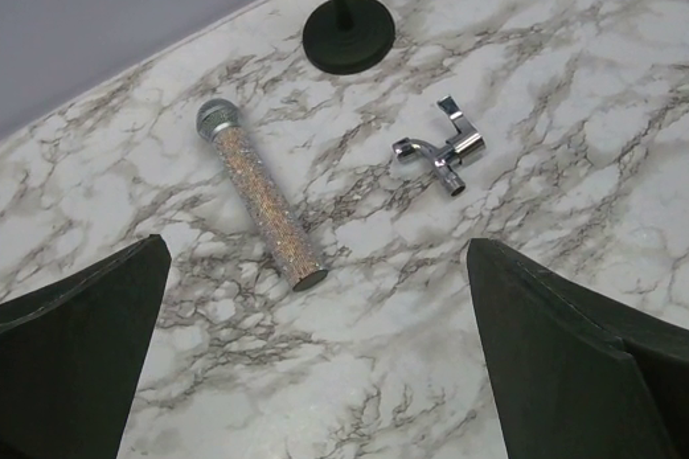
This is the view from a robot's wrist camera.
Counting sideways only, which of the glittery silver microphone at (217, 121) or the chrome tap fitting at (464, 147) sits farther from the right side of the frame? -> the glittery silver microphone
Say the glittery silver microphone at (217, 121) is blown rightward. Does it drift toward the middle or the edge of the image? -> the middle
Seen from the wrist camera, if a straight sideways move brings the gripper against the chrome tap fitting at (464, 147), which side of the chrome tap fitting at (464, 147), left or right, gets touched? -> left
